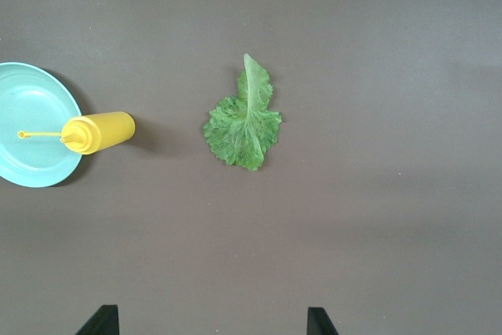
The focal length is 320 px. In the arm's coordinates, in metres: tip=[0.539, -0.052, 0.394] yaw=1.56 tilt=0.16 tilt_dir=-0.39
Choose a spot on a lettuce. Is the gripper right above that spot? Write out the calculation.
Lettuce: at (243, 129)
Where the gripper would land: (242, 170)
Offset right in the image ≈ 0.004 m
Offset up in the image ≈ 0.069 m
Image right, in the arm's axes = (cos(yaw), sin(yaw)) = (cos(1.56), sin(1.56)) = (0.011, 1.000)
Image up, in the arm's axes = (-sin(yaw), cos(yaw)) = (-1.000, 0.011)
Move = offset right × image right + offset up × image up = 0.004 × (0.011, 1.000) + 0.069 × (-1.000, 0.011) = (-0.069, 0.005) m
New position = tip + move = (0.539, -0.052) + (-0.069, 0.005) = (0.470, -0.047) m
Length of the move = √((-0.069)² + 0.005²) = 0.069 m
Lined up (within 0.02 m)? 0.069 ≥ 0.02, so no
